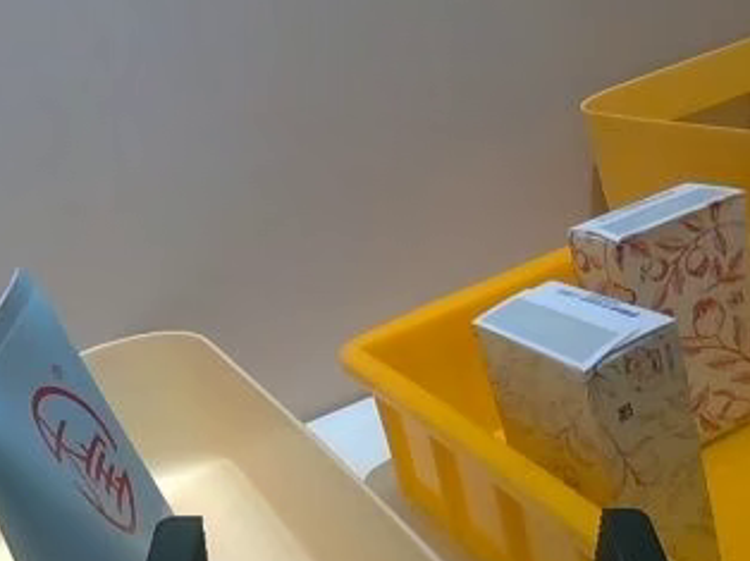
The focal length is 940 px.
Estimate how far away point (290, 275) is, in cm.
49.0
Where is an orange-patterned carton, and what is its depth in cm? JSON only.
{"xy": [667, 254], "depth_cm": 35.7}
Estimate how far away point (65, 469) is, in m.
0.201
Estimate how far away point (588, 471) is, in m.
0.294
